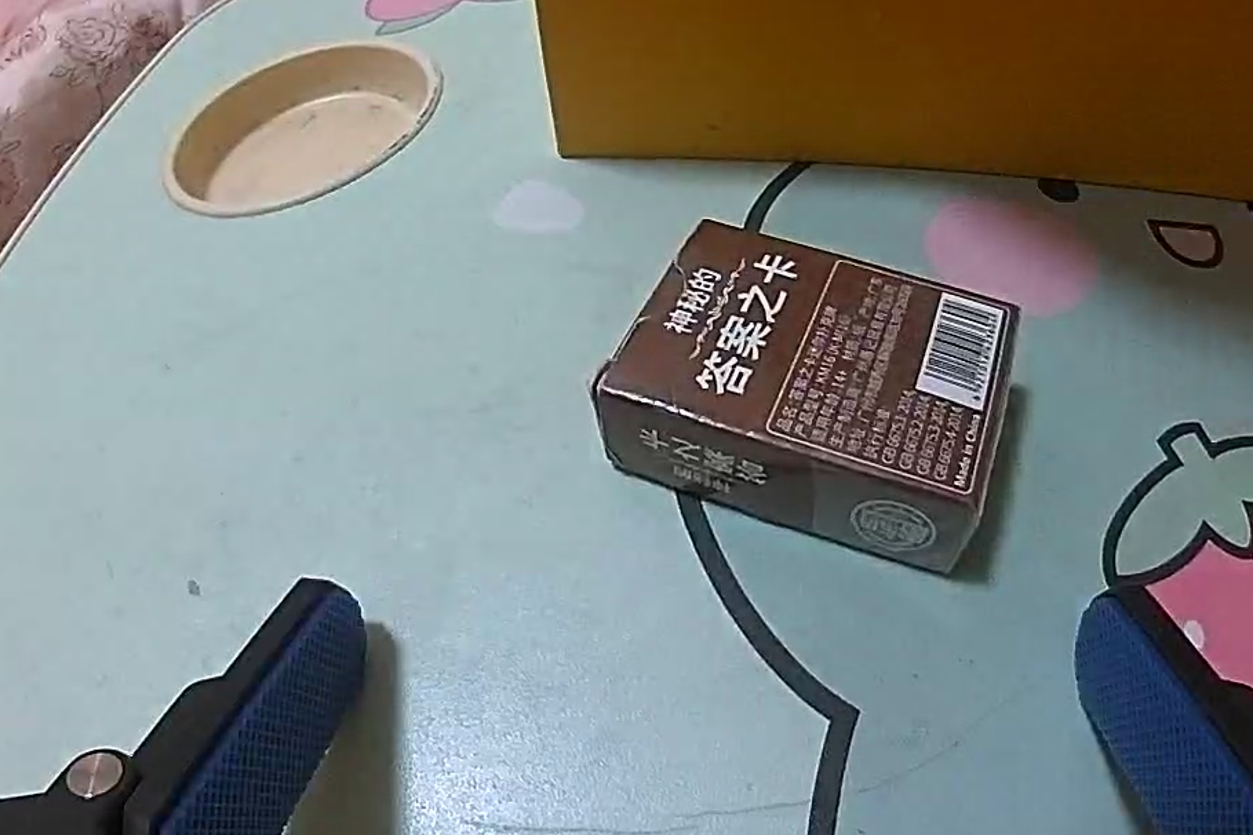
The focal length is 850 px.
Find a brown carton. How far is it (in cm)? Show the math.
Pixel: (808, 415)
Edges: (632, 323), (996, 450)
Size in the image = sqrt((996 - 632)^2 + (450 - 323)^2) = 386 px
Real size: about 5.5 cm
Distance = focal length * real size / size in the image = 850 * 5.5 / 386 = 12.1 cm
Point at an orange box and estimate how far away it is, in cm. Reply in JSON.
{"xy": [1000, 73], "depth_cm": 15.9}
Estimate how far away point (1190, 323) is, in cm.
15.3
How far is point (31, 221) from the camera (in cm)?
17.9
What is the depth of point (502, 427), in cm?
13.7
